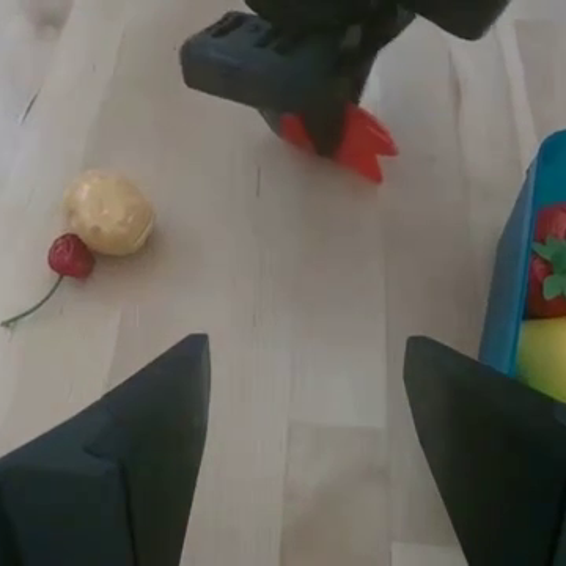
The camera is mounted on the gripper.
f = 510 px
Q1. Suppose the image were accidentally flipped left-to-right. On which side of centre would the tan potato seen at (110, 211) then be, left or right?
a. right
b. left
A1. a

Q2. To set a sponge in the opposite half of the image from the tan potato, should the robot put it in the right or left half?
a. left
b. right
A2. b

